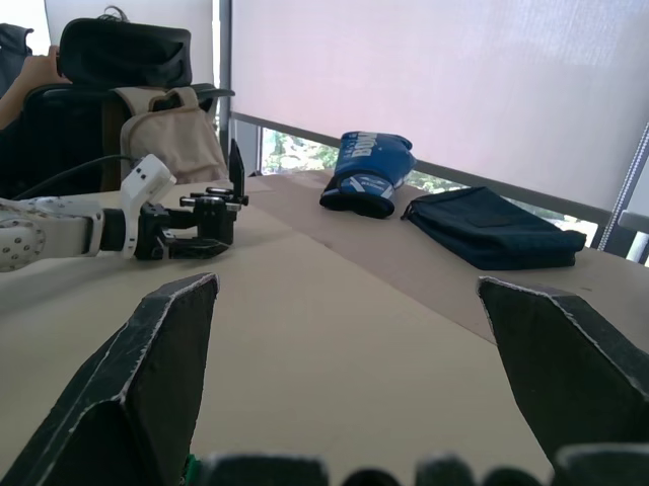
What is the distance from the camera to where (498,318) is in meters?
0.096

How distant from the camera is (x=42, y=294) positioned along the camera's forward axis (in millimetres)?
385

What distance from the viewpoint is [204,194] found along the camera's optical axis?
512 mm

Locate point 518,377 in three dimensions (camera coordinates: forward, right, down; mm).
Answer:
(88, 42, 30)

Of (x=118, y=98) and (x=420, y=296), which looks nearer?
(x=420, y=296)

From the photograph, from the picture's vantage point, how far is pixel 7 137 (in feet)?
3.073

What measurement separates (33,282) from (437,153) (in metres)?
0.900

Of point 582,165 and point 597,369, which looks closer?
point 597,369

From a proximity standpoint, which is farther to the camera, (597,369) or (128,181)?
(128,181)

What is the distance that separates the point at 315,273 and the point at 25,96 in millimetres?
888

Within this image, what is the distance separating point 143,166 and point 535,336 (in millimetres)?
447

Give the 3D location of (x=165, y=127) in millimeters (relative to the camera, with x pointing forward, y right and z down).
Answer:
(973, -398, -276)

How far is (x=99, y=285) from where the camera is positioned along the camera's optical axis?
0.411 meters

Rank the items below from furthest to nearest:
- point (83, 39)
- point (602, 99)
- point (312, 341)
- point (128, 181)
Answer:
point (83, 39)
point (602, 99)
point (128, 181)
point (312, 341)

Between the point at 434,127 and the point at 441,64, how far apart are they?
15.7 centimetres

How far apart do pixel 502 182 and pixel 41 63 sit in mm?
1158

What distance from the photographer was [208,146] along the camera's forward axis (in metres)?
1.063

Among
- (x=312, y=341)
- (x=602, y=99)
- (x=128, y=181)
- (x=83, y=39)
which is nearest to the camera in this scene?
(x=312, y=341)

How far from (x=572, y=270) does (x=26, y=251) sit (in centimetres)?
66.4

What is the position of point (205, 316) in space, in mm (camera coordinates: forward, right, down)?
(94, -29, 18)

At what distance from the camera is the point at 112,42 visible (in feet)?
3.126

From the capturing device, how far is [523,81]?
2.896ft

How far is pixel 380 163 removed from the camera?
31.14 inches
